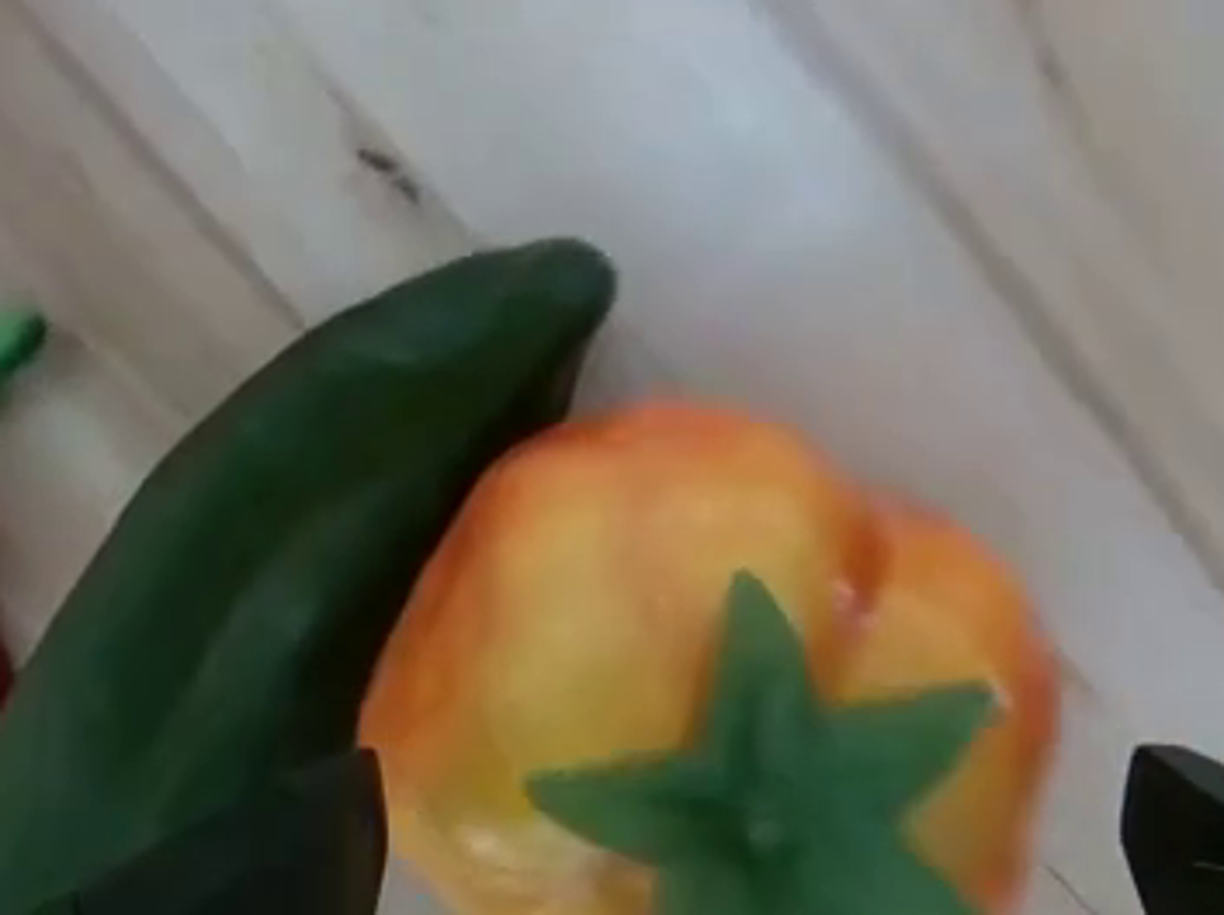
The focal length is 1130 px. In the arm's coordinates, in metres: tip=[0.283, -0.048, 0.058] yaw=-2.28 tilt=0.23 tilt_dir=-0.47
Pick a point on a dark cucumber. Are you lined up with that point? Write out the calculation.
Dark cucumber: at (195, 674)
Going straight down, the gripper lands at: (767, 798)
Gap right in the image: about -0.072 m
Gap up in the image: about 0.004 m
Image right, in the arm's axes = (cos(yaw), sin(yaw)) = (cos(-2.28), sin(-2.28)) = (-0.651, -0.759)
Image up, in the arm's axes = (-sin(yaw), cos(yaw)) = (0.759, -0.651)
Move = gap right * image right + gap up * image up = -0.072 * (-0.651, -0.759) + 0.004 * (0.759, -0.651) = (0.050, 0.052) m
New position = tip + move = (0.283, -0.048) + (0.050, 0.052) = (0.333, 0.004) m
Length of the move = sqrt(0.050^2 + 0.052^2) = 0.072 m
Lined up (within 0.02 m)? 0.072 >= 0.02, so no
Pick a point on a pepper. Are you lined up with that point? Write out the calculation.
Pepper: at (712, 705)
Going straight down, the gripper lands at: (767, 798)
Gap right in the image: about -0.005 m
Gap up in the image: about 0.009 m
Image right, in the arm's axes = (cos(yaw), sin(yaw)) = (cos(-2.28), sin(-2.28)) = (-0.651, -0.759)
Image up, in the arm's axes = (-sin(yaw), cos(yaw)) = (0.759, -0.651)
Move = gap right * image right + gap up * image up = -0.005 * (-0.651, -0.759) + 0.009 * (0.759, -0.651) = (0.010, -0.002) m
New position = tip + move = (0.283, -0.048) + (0.010, -0.002) = (0.293, -0.050) m
Length of the move = sqrt(0.010^2 + (-0.002)^2) = 0.010 m
Lined up (within 0.02 m)? 0.010 < 0.02, so yes
